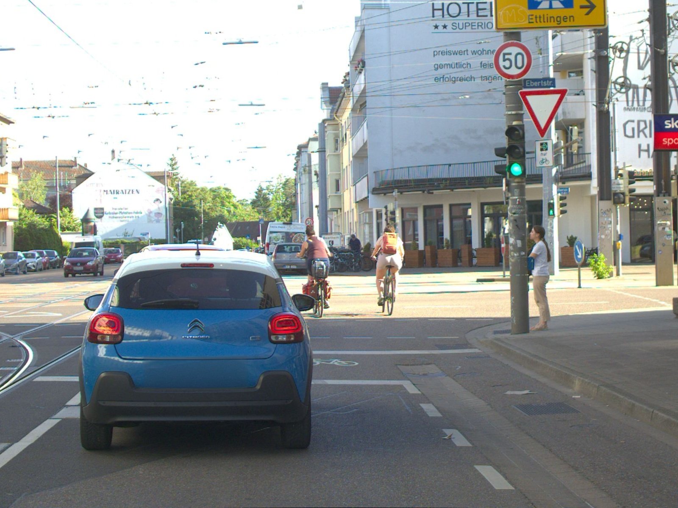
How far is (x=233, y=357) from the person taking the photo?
10068 millimetres

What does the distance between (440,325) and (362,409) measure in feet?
39.2

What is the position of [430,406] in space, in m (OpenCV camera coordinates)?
(0.87, 1.45, 13.87)

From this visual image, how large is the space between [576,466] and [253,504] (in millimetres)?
2692

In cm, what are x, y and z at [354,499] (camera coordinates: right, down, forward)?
(9, 149, 885)

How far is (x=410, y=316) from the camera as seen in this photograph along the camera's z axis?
2776 cm

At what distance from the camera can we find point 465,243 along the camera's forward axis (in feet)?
232

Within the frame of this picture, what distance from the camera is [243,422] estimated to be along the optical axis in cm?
996

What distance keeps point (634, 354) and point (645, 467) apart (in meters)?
7.48

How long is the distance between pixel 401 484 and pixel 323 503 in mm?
848

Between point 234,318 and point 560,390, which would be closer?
point 234,318

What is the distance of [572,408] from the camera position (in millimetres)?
13441

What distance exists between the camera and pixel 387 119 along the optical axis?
72.7 metres

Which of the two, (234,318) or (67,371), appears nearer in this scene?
(234,318)

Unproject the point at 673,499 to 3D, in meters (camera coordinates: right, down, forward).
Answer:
(1.97, 1.44, 8.57)

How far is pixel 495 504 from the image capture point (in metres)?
8.57

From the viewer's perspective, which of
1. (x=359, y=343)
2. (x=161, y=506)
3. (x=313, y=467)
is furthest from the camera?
(x=359, y=343)

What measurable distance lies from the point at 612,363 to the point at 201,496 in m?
8.39

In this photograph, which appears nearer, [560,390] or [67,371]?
[560,390]

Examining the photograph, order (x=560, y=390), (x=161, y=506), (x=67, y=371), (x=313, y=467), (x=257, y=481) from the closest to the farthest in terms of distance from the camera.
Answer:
(x=161, y=506) < (x=257, y=481) < (x=313, y=467) < (x=560, y=390) < (x=67, y=371)

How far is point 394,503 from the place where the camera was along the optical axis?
8.62m

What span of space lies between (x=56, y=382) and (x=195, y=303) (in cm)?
610

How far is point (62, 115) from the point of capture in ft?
140
